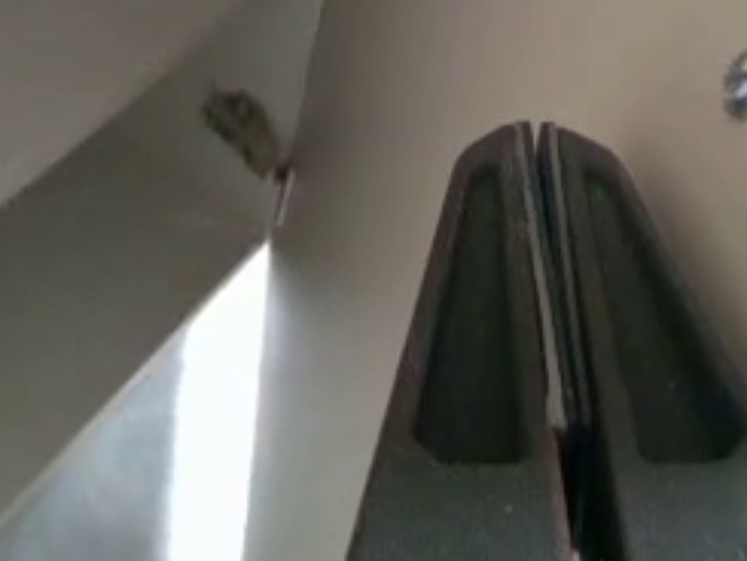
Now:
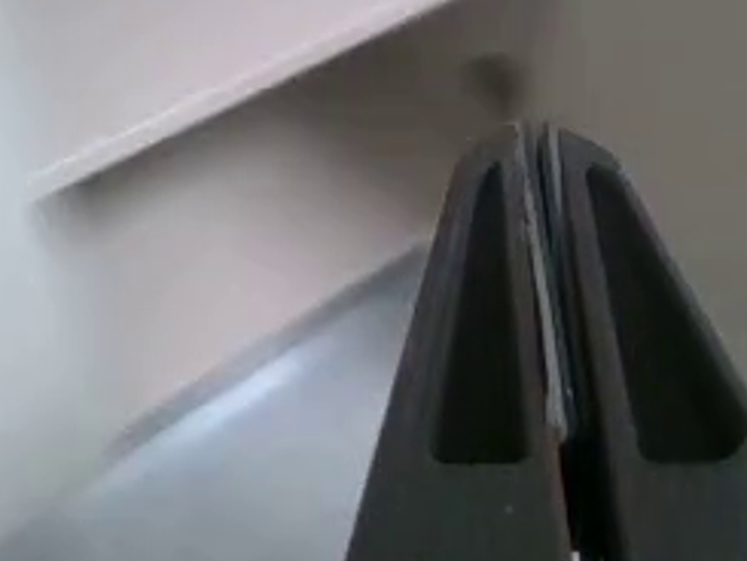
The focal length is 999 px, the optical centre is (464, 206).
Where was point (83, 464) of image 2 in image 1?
out of view
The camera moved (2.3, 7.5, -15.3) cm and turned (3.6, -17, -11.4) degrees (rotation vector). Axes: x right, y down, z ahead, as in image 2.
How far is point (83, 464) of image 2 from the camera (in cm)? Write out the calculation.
Same point in image 1: out of view, so can't triangulate
Depth by eye ≈ 68.5 cm
